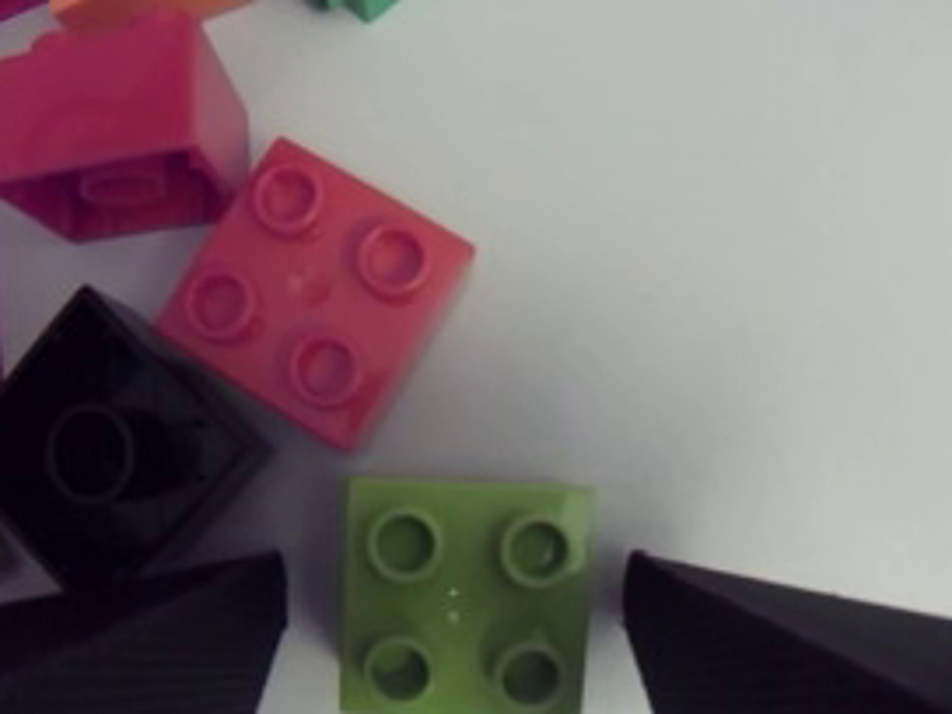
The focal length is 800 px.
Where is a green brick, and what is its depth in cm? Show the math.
Location: (470, 593)
Opposite edges: (341, 600), (589, 600)
Span in pixels = 589 − 341 = 248 px
Physical span ≈ 3.1 cm
Distance from the camera = focal length × physical span / span in pixels = 800 × 3.1 / 248 = 10.0 cm
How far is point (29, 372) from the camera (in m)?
0.094
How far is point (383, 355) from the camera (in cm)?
9.9
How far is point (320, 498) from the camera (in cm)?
11.6
